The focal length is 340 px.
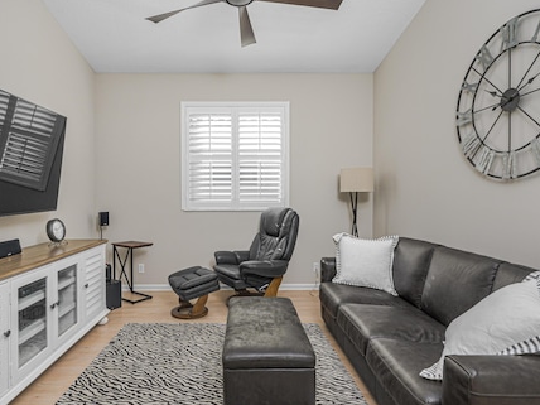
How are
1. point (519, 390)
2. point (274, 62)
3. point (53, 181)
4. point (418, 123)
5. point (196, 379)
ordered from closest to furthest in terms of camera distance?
point (519, 390) → point (196, 379) → point (53, 181) → point (418, 123) → point (274, 62)

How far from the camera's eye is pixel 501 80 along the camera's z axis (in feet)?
8.04

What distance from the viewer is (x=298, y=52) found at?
4116 mm

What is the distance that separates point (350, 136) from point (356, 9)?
167 centimetres

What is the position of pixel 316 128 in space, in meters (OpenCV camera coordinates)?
(0.59, -1.00, 4.70)

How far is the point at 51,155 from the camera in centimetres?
285

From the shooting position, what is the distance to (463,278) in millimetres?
2301

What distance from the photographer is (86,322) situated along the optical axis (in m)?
2.92

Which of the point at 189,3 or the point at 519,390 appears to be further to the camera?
the point at 189,3

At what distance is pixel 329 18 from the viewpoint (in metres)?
3.53

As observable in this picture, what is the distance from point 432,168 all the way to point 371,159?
1.51m

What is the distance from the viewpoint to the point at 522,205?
2296mm

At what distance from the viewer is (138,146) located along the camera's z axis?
174 inches

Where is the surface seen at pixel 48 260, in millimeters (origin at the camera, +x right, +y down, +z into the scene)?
(-1598, 417, 2305)

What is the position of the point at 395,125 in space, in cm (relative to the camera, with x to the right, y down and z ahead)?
(138, -87, 407)

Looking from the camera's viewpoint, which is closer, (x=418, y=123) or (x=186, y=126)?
(x=418, y=123)

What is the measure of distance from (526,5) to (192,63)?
324cm

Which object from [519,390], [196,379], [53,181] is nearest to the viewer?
[519,390]

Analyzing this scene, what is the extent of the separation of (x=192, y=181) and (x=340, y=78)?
94.7 inches

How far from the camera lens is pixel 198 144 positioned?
4.50 metres

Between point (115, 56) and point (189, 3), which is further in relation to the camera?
point (115, 56)

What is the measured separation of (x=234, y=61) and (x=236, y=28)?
69cm

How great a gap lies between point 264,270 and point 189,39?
2.63 meters
